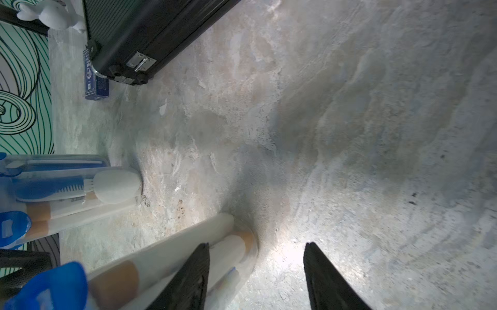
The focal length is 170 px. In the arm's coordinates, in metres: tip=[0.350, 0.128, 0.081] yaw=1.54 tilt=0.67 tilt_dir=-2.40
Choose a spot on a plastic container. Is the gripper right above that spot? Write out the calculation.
Plastic container: at (52, 200)
Where the gripper would land: (296, 210)
Offset right in the image ≈ -0.258 m
Offset up in the image ≈ -0.002 m
Image right, in the arm's axes = (cos(yaw), sin(yaw)) = (cos(1.54), sin(1.54)) = (0.031, 1.000)
Image up, in the arm's axes = (-sin(yaw), cos(yaw)) = (-1.000, 0.031)
Move = offset right * image right + offset up * image up = -0.258 * (0.031, 1.000) + (-0.002) * (-1.000, 0.031) = (-0.006, -0.258) m
Goal = tip + move = (0.350, 0.128) + (-0.006, -0.258) = (0.344, -0.130) m
Length of the move = sqrt((-0.006)^2 + (-0.258)^2) = 0.258 m
Lined up (within 0.02 m)? 0.258 >= 0.02, so no
